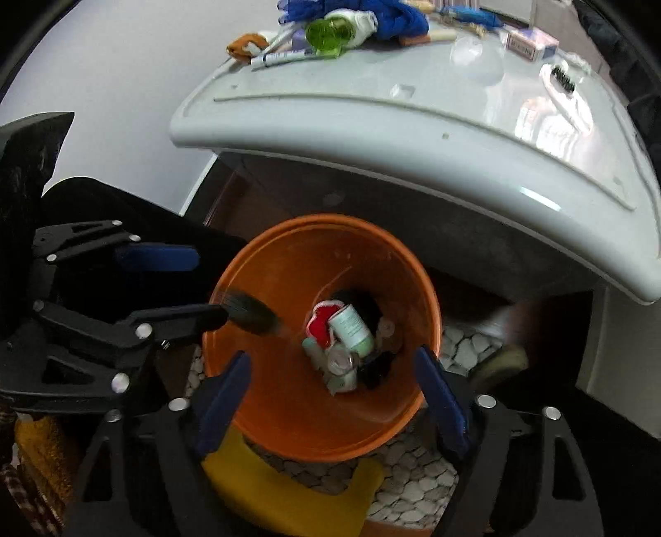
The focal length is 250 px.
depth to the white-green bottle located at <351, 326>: 385 millimetres
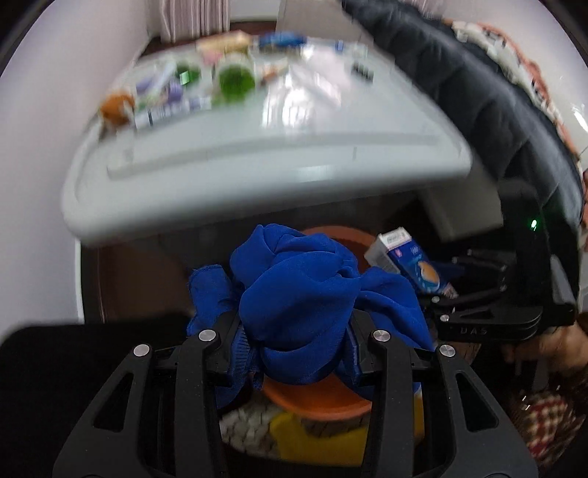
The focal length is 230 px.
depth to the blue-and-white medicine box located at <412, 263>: 199 millimetres
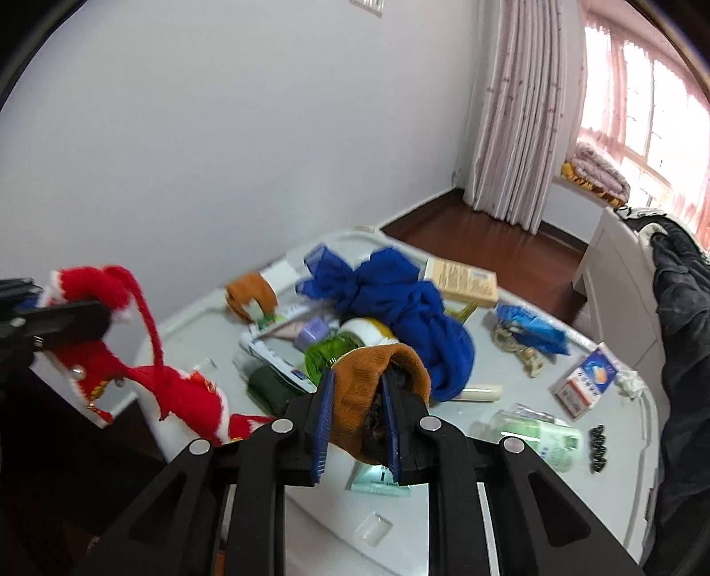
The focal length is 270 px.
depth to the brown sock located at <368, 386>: 104 millimetres
